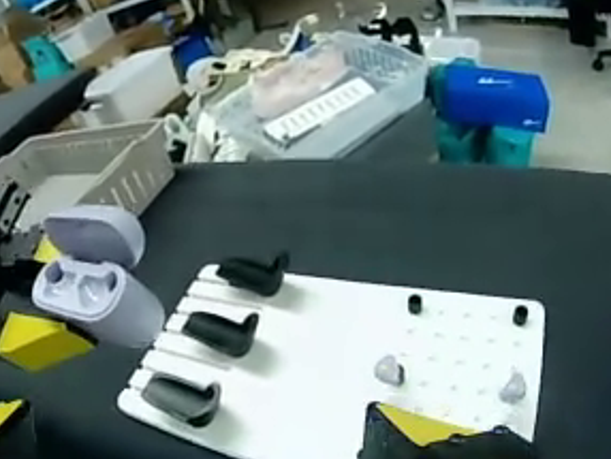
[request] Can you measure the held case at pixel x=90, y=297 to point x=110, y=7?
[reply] Roughly 404.5 cm
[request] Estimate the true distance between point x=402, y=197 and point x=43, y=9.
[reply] Roughly 483.0 cm
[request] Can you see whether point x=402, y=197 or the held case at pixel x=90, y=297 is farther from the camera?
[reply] Point x=402, y=197
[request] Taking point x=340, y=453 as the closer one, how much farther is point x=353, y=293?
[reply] Roughly 9.6 cm
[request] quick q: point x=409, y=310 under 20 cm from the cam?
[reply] Nope
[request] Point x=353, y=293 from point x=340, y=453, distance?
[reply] Roughly 13.0 cm
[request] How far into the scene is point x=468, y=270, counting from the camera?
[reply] Roughly 35.1 cm
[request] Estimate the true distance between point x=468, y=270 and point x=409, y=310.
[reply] Roughly 6.7 cm
